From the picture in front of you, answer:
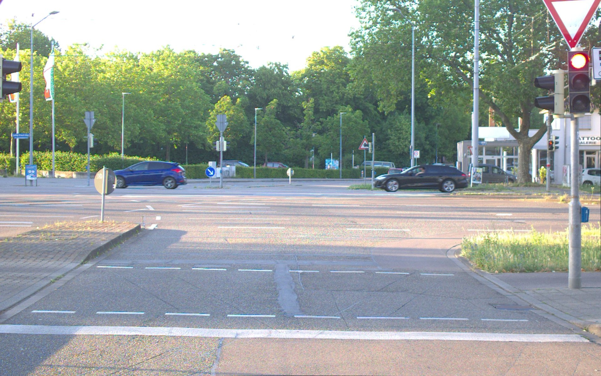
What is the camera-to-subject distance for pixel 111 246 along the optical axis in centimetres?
1819

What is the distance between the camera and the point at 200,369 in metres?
8.36

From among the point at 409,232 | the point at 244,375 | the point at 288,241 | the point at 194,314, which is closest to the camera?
the point at 244,375

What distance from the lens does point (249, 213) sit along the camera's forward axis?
29.9 metres

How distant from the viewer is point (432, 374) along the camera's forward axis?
27.2 feet

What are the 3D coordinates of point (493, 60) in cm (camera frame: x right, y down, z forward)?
(1361, -856, 7486)

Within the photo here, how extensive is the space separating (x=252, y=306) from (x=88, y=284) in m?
2.82

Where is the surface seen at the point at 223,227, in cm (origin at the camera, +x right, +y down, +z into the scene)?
(-177, 100, 2517)

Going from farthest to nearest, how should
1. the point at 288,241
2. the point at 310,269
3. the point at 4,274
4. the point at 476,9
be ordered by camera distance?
the point at 476,9 → the point at 288,241 → the point at 310,269 → the point at 4,274

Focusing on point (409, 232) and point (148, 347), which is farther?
point (409, 232)

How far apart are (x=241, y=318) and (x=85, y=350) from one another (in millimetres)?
2596

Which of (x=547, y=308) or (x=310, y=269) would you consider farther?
(x=310, y=269)

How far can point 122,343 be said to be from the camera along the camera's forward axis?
9.48 metres

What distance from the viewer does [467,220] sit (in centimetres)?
2862

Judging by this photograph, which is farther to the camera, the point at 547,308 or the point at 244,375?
the point at 547,308

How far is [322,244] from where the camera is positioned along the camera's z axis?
21.1 metres

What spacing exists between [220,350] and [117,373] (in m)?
1.30

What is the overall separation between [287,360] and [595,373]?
2479mm

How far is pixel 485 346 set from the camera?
32.0 ft

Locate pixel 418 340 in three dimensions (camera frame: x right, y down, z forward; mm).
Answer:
(1122, 1449, 10046)

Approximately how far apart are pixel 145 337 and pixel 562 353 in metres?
3.77

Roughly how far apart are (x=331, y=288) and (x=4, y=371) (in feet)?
21.6

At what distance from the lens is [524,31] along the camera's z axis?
63.2m
